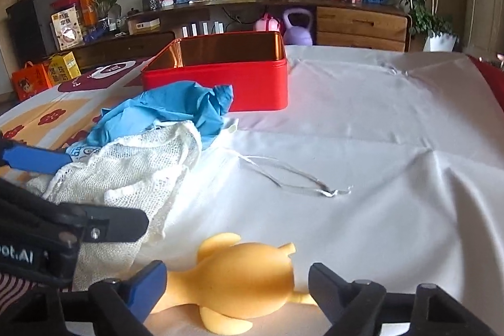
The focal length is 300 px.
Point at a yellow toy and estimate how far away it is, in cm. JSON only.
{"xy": [236, 284], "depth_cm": 14.7}
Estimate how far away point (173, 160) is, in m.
0.190
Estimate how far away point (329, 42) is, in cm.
142.5
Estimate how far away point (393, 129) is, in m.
0.305
